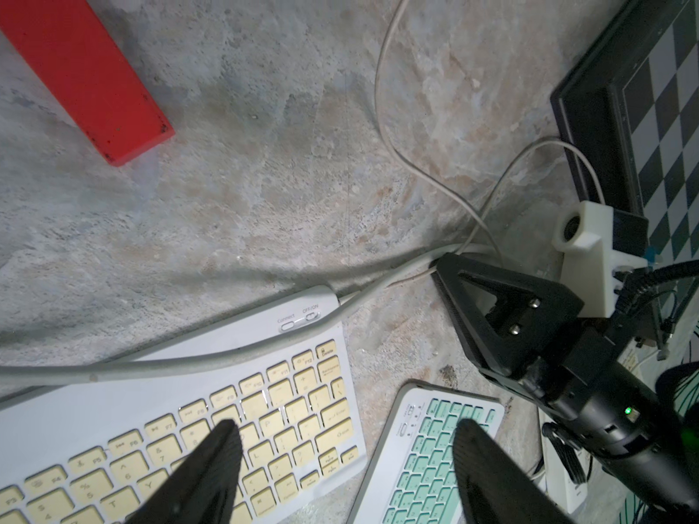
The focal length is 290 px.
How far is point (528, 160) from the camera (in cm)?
25.9
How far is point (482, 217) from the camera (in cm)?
24.4
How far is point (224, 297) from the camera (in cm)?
16.6
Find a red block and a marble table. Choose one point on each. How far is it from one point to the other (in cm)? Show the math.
Red block: pixel (81, 77), depth ≈ 11.3 cm
Marble table: pixel (249, 181), depth ≈ 16.0 cm
Offset across the image ≈ 5.5 cm
Depth offset = 16.0 − 11.3 = 4.7 cm
Distance = √(offset across the image² + depth offset²) = √(5.5² + 4.7²) = 7.2 cm
